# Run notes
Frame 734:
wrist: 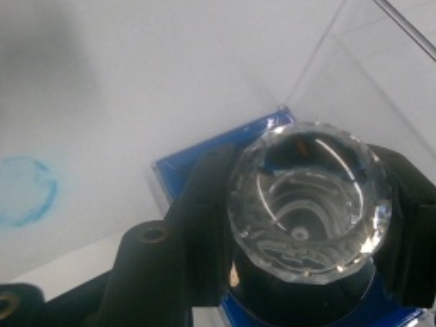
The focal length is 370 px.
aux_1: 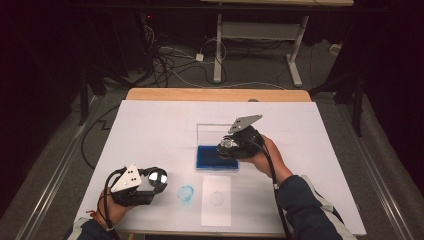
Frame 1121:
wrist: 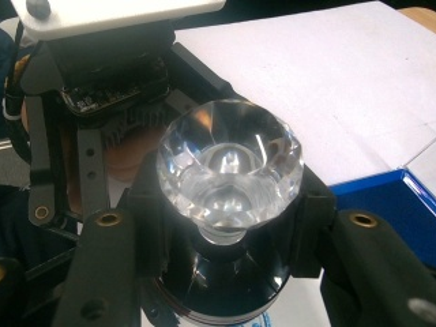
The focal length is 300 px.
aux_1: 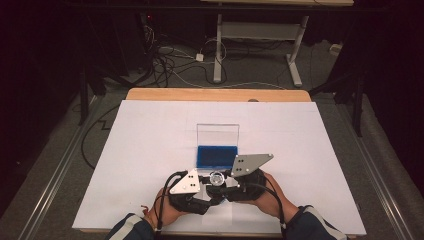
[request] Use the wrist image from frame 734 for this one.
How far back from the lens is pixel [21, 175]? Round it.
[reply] 23 centimetres from the camera.
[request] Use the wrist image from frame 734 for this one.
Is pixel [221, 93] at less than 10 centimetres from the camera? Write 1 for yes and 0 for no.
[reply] 0
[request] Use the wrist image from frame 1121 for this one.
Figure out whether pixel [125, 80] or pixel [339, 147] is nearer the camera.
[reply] Pixel [125, 80].
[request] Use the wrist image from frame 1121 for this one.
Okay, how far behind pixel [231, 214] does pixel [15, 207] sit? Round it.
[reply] Around 20 centimetres, I think.
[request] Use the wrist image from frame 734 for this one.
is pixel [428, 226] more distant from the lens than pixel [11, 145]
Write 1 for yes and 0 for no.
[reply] 0
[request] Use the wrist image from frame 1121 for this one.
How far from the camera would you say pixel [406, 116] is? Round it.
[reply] Roughly 32 centimetres from the viewpoint.
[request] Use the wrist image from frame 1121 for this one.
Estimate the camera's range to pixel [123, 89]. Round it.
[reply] That's 12 centimetres.
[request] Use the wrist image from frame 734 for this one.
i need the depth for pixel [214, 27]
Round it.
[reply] I'd say 28 centimetres.
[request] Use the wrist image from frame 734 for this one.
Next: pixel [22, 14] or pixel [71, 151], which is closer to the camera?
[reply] The closer one is pixel [71, 151].
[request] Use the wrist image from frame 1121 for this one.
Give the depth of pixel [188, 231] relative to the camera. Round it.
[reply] I'd say 8 centimetres.
